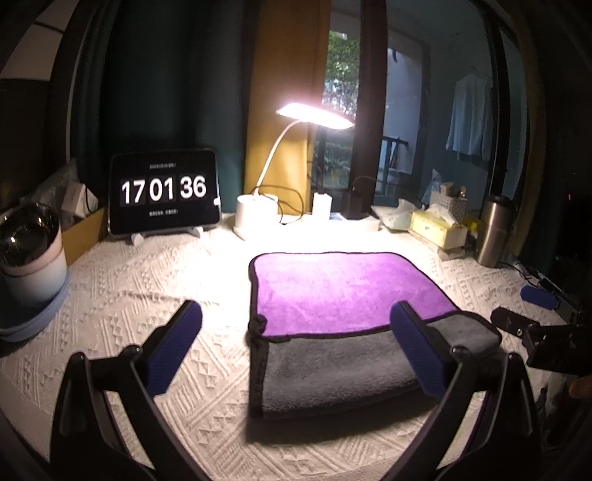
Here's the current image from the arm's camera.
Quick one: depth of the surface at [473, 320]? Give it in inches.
around 8.8in
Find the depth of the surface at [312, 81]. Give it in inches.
around 16.4in
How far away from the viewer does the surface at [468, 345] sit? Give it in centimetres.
around 18.1cm
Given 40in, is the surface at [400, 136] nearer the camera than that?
no
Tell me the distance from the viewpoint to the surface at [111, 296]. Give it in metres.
around 0.226m
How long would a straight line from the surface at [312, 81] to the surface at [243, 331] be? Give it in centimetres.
around 49.6cm
